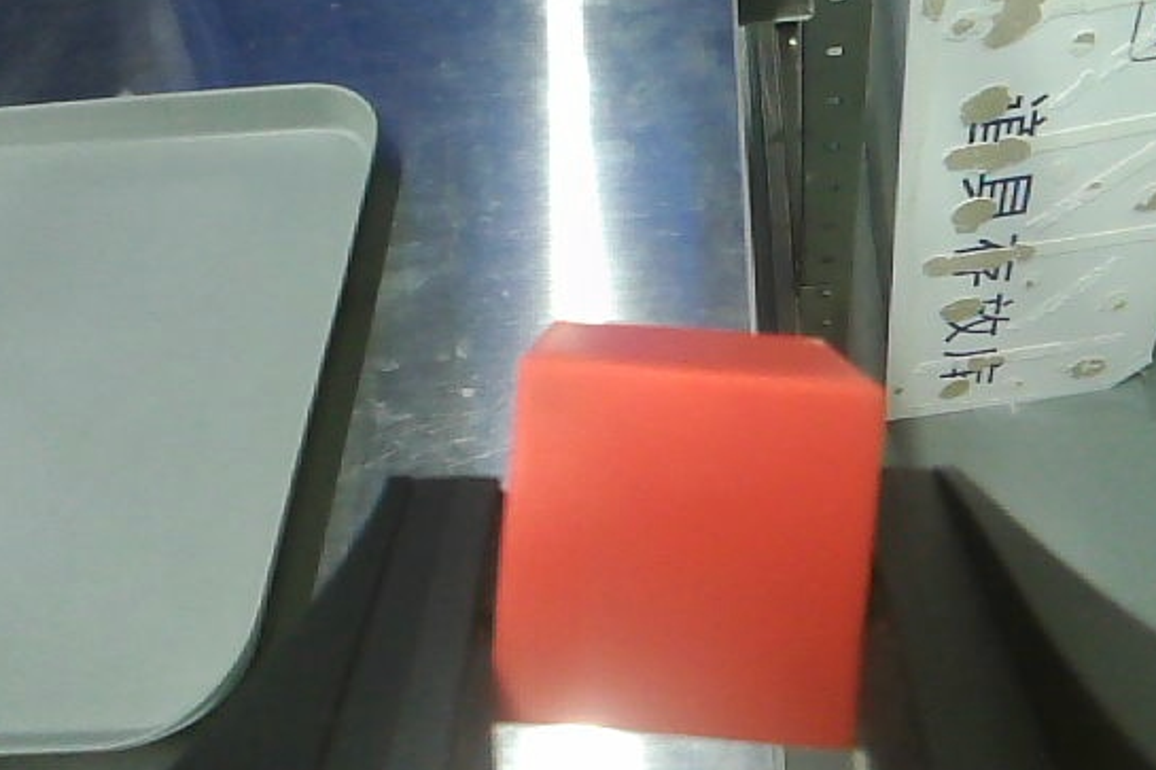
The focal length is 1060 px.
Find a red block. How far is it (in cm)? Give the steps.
Pixel: (692, 501)
Endpoints: (506, 516), (870, 547)
Apparent span = √((870 − 506)² + (547 − 516)²) = 365 px
True span ≈ 3.2 cm
Distance from the camera = focal length × true span ÷ apparent span = 1060 × 3.2 ÷ 365 = 9.3 cm
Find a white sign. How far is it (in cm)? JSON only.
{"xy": [1101, 18], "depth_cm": 79.7}
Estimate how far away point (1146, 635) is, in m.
0.08
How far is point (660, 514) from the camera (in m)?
0.09
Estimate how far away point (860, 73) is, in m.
0.76
